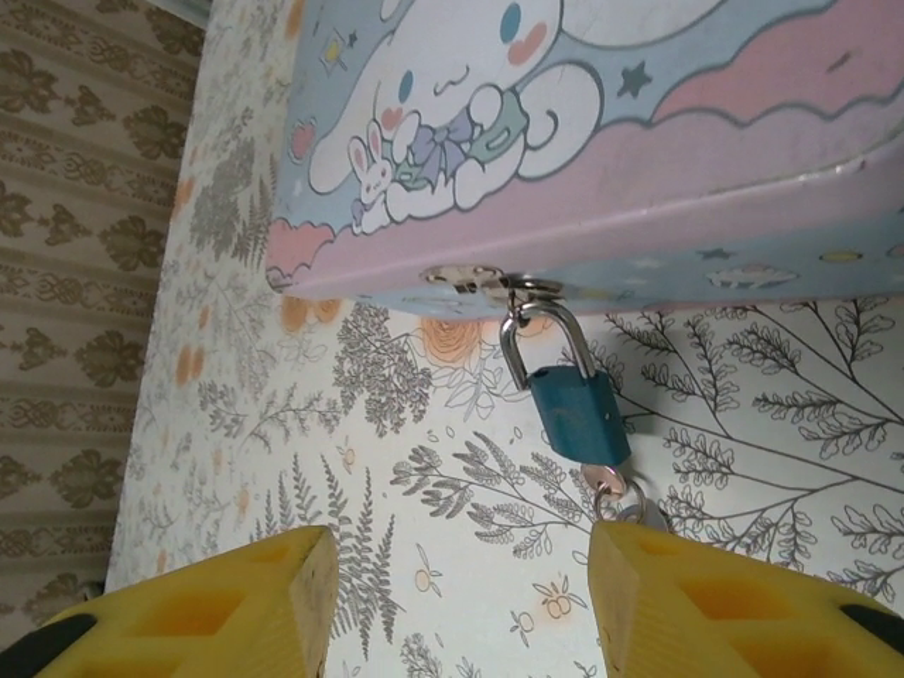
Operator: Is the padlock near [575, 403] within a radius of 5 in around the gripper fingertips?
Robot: yes
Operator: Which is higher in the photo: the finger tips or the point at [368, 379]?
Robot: the point at [368, 379]
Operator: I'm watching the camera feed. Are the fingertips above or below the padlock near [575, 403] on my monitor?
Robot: below
